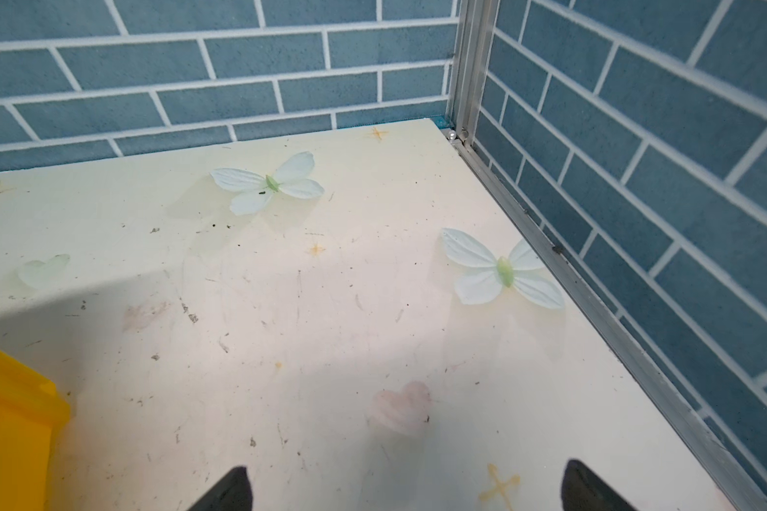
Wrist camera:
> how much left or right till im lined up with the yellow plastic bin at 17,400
7.1 in to the left.
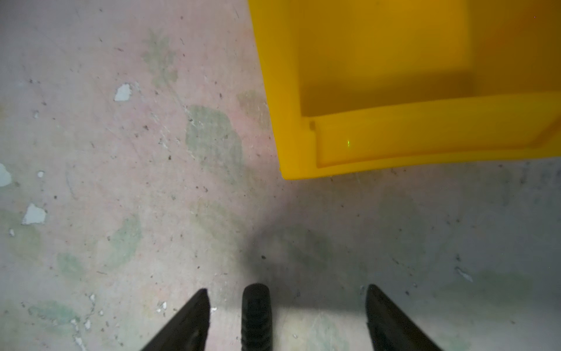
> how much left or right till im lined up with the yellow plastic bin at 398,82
2.6 in to the right.
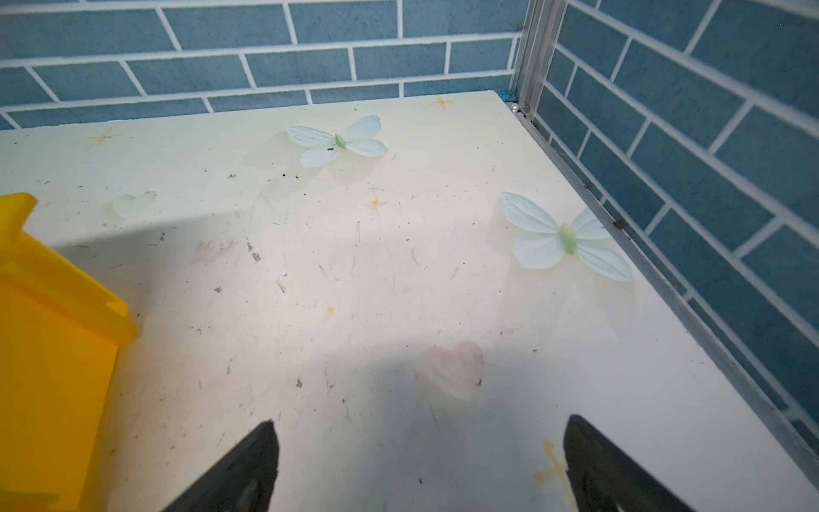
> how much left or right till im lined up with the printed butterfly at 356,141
2.3 in to the left.
